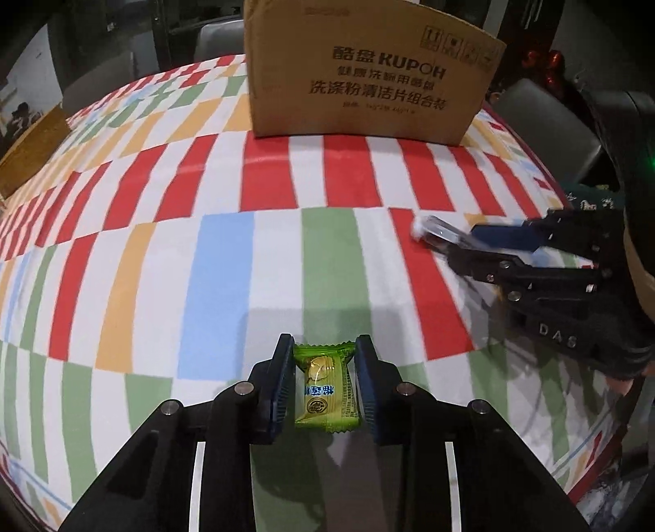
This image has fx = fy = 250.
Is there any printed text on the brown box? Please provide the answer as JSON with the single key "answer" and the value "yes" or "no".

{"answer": "yes"}

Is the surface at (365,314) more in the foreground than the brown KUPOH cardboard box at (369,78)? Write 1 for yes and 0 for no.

1

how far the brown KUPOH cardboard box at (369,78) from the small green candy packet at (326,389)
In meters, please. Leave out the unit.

0.227

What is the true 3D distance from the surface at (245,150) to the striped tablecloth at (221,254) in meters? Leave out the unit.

0.112

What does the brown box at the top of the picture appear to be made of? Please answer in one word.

Cardboard

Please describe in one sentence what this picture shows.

A black two-jawed gripper is positioned around a small green packet on a table covered with a multicoloured striped cloth, with a cardboard box behind it and another black device at the right.

